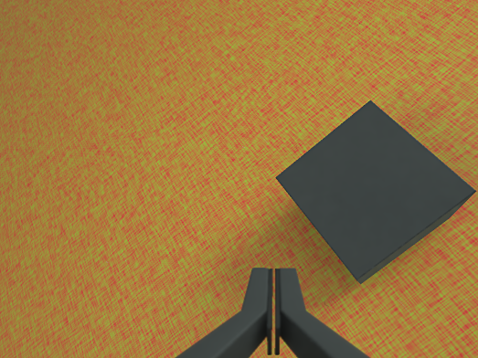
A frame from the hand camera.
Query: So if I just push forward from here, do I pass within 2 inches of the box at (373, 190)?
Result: nope
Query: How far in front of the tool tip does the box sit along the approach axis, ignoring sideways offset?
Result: 3.0 inches or so.
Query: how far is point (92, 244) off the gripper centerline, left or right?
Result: Roughly 8.5 inches left for point (92, 244).
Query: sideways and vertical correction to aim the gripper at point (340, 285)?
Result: The move is 2.1 inches right and 3.2 inches down.
